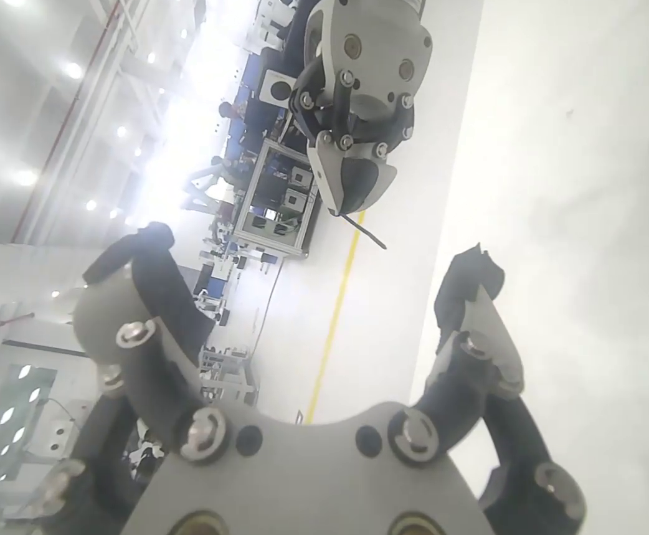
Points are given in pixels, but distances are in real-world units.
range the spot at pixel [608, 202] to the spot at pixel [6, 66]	6278 mm
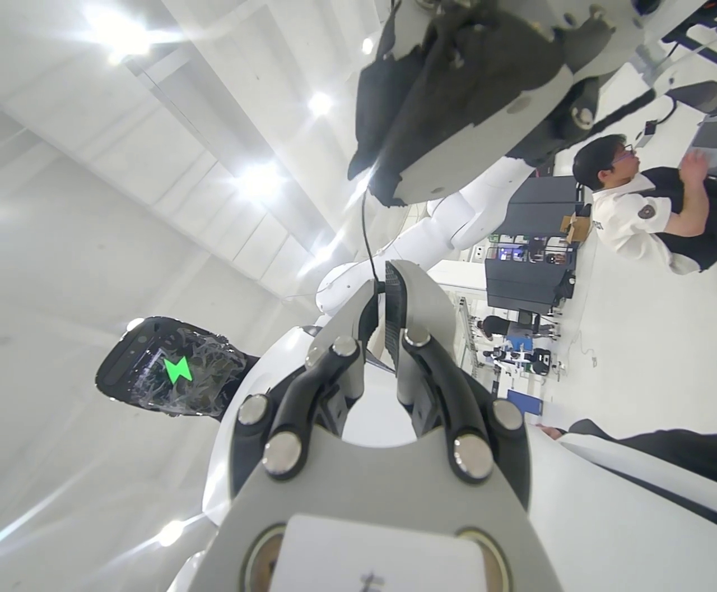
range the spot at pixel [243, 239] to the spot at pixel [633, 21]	4732 mm
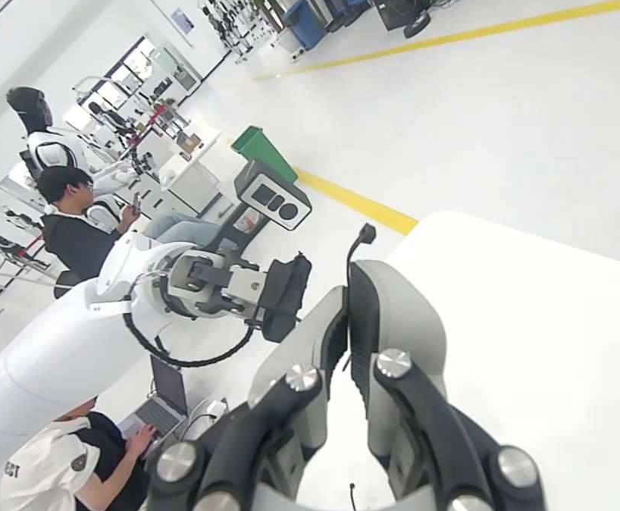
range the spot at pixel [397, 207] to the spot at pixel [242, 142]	1374 mm
